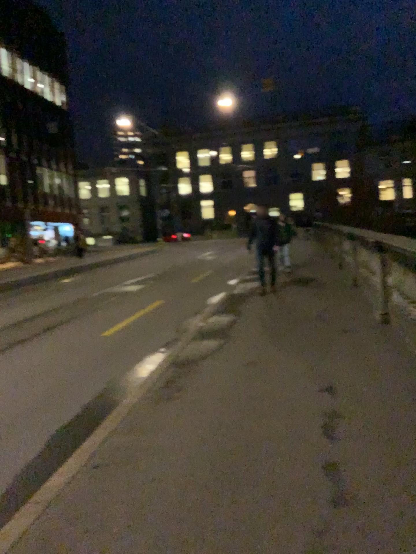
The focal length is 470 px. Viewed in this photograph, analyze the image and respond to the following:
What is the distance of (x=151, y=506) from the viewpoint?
2.56 m

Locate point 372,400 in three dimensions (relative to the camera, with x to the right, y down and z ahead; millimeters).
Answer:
(1276, 998, 3582)

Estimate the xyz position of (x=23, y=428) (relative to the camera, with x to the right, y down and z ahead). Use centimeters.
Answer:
(-158, 136, 402)

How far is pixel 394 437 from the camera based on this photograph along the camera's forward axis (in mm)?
2979

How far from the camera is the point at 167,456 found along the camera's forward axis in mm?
3088

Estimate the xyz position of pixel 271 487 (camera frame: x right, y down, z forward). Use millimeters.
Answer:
(358, 1214, 2611)

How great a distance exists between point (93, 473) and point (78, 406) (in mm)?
1517

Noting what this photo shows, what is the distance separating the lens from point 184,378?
4.72 m

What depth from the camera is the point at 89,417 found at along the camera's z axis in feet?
13.4

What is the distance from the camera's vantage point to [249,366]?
16.1 ft

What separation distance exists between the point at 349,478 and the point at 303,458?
334 mm

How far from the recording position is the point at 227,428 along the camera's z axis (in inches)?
134

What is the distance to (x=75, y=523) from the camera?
248 cm

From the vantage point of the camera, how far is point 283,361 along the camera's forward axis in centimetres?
489

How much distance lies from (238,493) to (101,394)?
245 centimetres
